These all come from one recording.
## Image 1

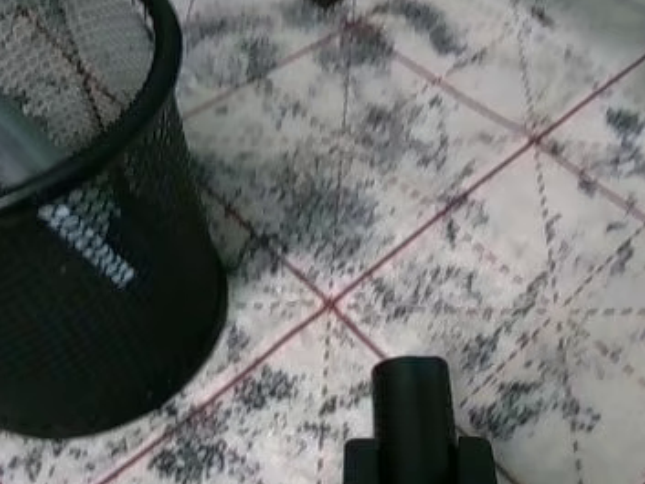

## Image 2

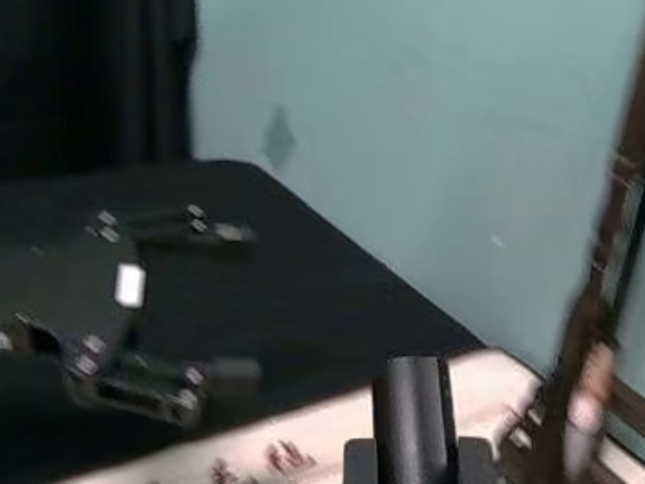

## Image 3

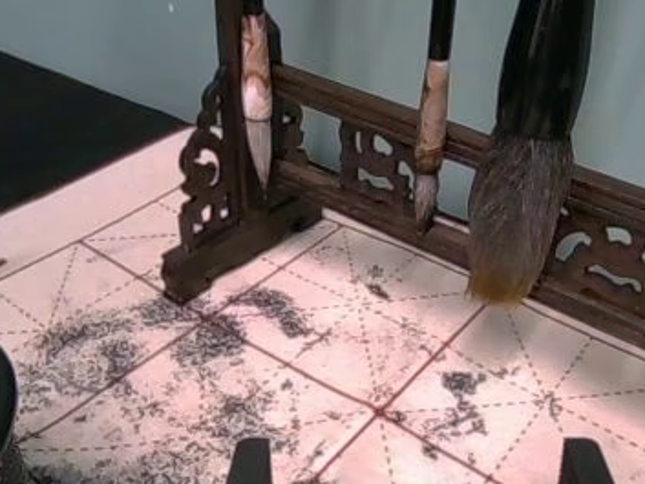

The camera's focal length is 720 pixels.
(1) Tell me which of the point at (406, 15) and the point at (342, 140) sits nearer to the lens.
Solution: point at (342, 140)
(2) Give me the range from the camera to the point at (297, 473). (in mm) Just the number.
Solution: 269
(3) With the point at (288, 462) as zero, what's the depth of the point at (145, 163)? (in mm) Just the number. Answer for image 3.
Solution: 192
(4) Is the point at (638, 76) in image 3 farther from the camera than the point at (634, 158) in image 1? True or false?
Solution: True.
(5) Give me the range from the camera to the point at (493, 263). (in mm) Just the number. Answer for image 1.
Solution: 231
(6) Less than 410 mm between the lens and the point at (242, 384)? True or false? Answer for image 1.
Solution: True.
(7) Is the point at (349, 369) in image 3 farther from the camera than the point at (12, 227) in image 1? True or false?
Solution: True.
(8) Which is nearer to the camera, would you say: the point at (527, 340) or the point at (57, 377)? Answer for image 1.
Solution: point at (57, 377)
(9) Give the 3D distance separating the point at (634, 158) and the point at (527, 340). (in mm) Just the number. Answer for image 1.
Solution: 91
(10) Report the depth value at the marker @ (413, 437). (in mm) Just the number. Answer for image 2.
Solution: 161
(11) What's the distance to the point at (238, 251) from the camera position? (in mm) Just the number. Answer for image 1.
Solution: 239
